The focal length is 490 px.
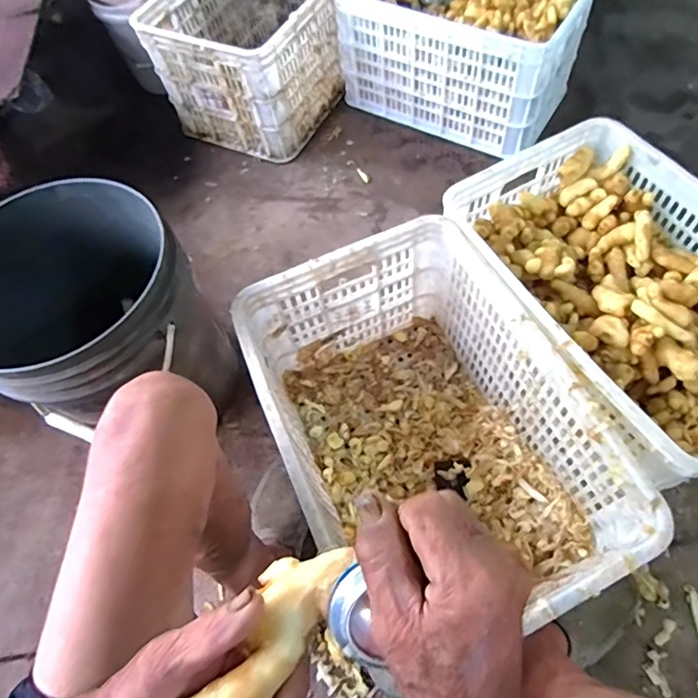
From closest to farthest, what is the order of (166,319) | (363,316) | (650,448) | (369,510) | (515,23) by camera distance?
(369,510)
(650,448)
(166,319)
(363,316)
(515,23)

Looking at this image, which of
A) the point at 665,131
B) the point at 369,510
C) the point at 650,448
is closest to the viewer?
the point at 369,510

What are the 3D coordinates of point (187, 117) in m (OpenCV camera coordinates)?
(-0.415, -0.603, 1.284)

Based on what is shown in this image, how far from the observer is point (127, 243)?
808 millimetres

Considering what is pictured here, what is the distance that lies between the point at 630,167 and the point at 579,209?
3.99 inches

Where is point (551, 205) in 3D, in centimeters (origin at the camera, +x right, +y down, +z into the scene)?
(36.6, -25.8, 85.6)

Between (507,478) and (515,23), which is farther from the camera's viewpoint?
(515,23)

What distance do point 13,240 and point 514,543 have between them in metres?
0.850

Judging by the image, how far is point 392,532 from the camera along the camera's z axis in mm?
253

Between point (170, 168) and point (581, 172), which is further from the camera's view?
point (170, 168)

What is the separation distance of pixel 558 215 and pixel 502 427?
15.74 inches

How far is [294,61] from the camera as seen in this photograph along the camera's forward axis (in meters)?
1.118

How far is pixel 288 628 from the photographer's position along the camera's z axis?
11.25 inches

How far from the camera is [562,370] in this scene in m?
0.600

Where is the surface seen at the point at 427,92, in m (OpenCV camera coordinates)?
(0.193, -0.625, 1.166)

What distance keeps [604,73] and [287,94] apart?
0.881 meters

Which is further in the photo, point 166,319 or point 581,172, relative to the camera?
point 581,172

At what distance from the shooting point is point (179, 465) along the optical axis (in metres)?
0.431

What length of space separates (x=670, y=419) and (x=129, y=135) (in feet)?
4.818

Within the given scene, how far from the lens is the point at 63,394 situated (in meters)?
0.635

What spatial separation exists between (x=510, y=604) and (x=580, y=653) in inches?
21.81

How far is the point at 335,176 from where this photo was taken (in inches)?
47.59

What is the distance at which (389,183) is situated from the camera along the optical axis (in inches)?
46.31
